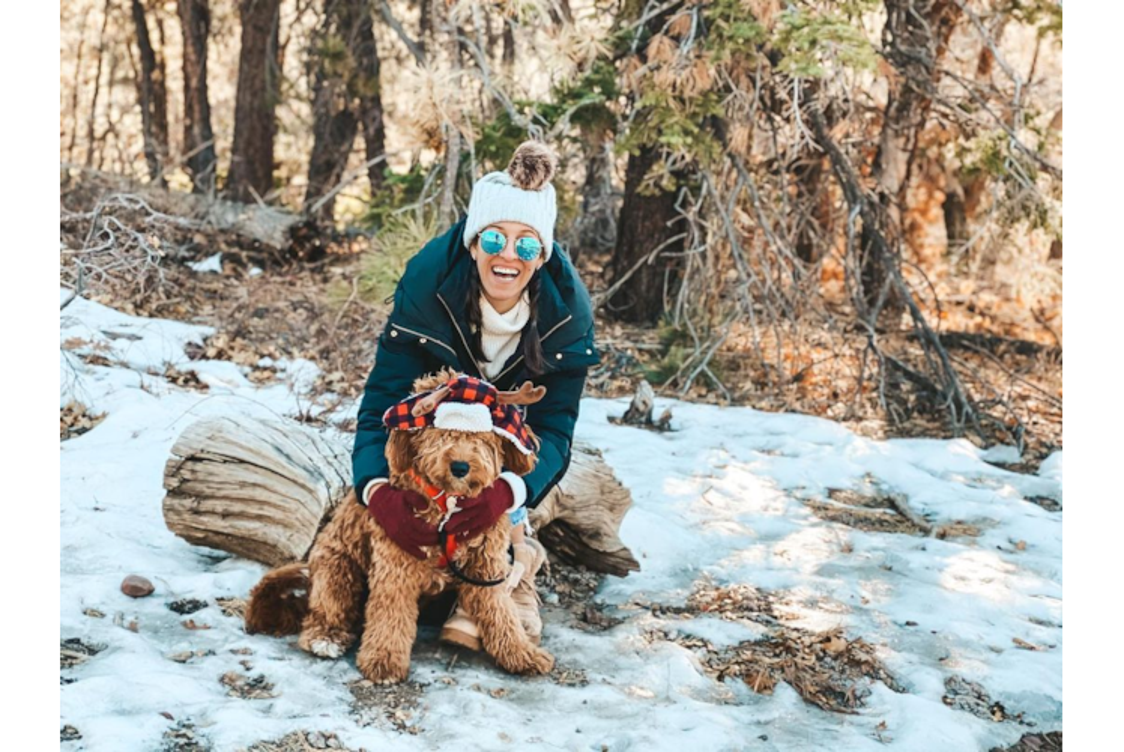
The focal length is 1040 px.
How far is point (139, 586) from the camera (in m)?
3.646
